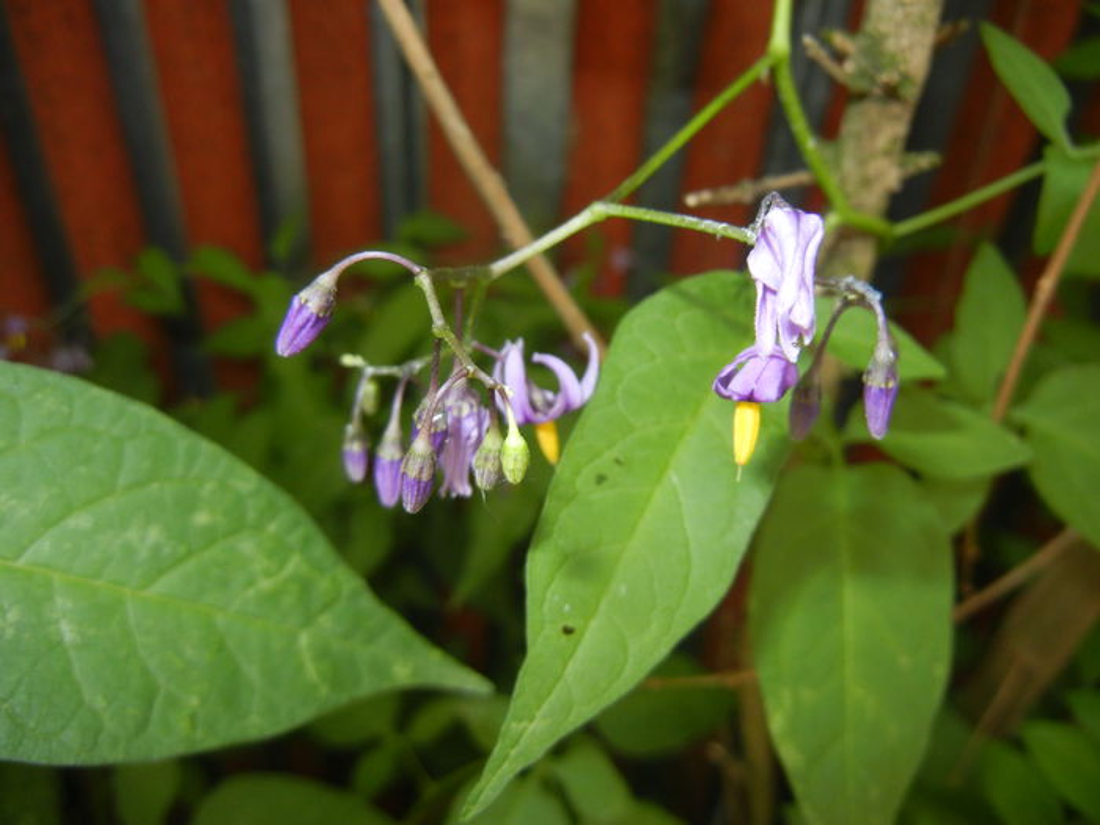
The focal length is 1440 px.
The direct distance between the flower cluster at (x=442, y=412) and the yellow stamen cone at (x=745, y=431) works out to 29 mm.
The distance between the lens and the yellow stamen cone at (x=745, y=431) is 123 mm.
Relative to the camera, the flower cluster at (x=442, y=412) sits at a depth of 134 mm.
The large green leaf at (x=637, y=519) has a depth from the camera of 127 mm.
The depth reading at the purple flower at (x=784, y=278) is 118 mm.
